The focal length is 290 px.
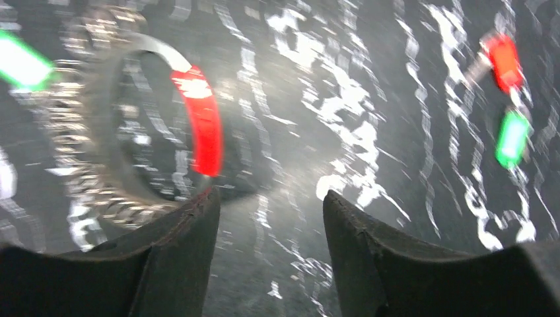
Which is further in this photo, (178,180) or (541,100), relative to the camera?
(541,100)

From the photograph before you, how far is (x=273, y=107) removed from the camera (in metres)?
0.219

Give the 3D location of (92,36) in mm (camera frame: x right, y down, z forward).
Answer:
(-122, -84, 189)

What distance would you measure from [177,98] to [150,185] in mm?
67

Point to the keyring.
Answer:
(203, 125)

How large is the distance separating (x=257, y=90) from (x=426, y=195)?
0.582 ft

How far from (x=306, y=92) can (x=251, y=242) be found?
0.417 ft

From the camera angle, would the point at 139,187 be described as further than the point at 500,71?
No

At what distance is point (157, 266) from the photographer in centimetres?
7.1

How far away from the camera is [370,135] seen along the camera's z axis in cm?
23.8

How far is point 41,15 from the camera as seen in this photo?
0.182 meters

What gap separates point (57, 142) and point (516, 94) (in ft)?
1.248

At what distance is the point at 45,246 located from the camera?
20.2cm

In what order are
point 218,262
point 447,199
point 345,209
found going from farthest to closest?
point 447,199, point 218,262, point 345,209

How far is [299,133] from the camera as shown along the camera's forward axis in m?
0.226

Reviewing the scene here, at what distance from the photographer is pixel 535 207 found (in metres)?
0.284

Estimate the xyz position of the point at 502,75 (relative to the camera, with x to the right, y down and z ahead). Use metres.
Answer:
(0.202, -0.076, 0.249)

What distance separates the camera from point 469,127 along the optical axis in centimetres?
25.5
